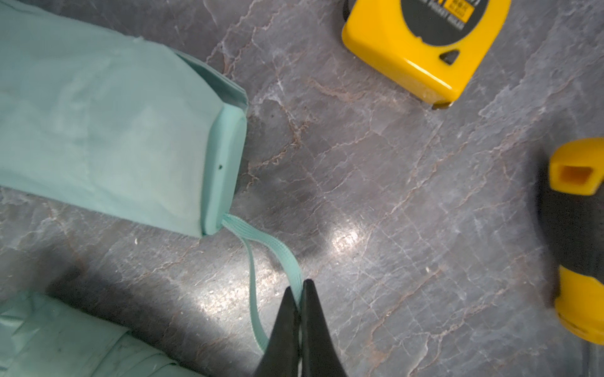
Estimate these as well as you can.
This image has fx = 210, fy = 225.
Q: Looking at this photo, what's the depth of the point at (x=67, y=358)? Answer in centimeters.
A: I'd say 9.7 centimeters.
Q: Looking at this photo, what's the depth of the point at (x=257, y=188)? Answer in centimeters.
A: I'd say 11.8 centimeters.
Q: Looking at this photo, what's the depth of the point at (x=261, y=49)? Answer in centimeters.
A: I'd say 10.8 centimeters.
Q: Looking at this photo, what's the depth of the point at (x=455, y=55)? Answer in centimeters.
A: I'd say 8.6 centimeters.
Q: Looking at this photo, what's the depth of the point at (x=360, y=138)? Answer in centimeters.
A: I'd say 11.7 centimeters.
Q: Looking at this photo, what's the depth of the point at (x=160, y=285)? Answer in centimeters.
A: I'd say 12.5 centimeters.
